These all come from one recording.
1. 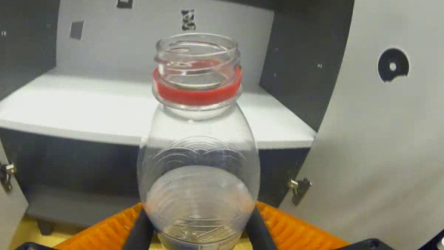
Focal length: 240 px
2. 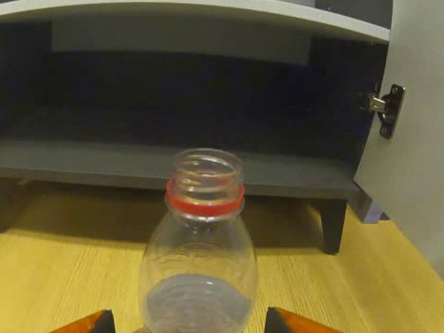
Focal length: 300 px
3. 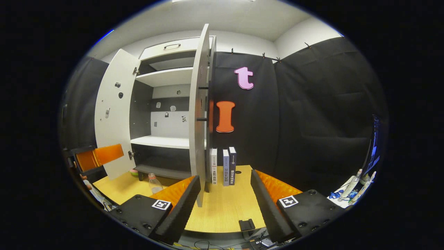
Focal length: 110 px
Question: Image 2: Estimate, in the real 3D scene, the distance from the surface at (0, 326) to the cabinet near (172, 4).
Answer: about 394 millimeters

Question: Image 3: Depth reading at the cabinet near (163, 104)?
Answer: about 803 millimeters

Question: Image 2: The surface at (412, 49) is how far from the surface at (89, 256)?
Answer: about 431 millimeters

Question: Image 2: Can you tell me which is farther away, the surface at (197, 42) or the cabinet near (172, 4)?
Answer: the surface at (197, 42)

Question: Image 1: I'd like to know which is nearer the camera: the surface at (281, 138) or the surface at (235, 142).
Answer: the surface at (235, 142)

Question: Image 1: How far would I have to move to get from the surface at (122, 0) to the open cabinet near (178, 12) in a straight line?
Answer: about 127 millimeters

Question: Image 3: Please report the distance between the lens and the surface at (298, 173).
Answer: about 764 millimeters

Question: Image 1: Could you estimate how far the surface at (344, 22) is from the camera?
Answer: about 283 millimeters

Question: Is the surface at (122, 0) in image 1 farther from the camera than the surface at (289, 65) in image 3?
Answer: no

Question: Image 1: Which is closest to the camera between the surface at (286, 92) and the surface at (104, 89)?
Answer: the surface at (104, 89)

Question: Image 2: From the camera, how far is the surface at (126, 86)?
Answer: about 501 millimeters

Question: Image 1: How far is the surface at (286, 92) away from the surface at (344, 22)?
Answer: about 203 millimeters

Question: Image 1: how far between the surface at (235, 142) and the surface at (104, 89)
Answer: about 344 millimeters

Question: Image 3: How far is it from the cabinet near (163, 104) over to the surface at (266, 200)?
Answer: about 946 millimeters

